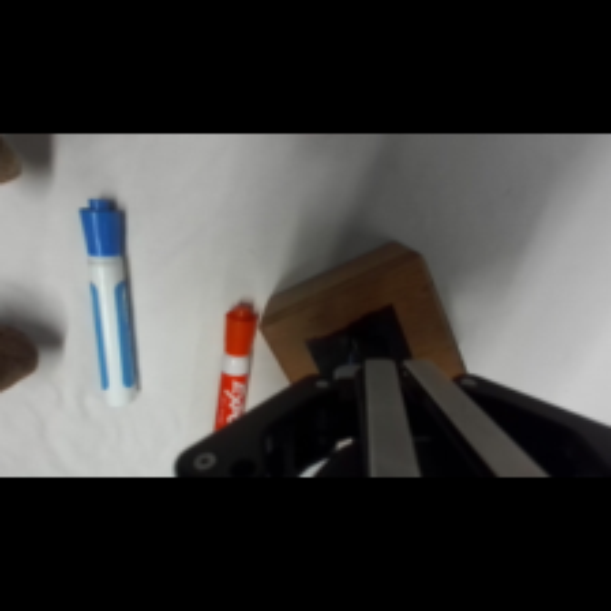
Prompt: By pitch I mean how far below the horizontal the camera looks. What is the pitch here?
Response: 72 deg.

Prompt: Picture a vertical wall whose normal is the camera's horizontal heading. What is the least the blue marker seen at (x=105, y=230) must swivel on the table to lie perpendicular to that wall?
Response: 4 deg.

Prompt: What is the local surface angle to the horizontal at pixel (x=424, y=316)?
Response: 4 deg.

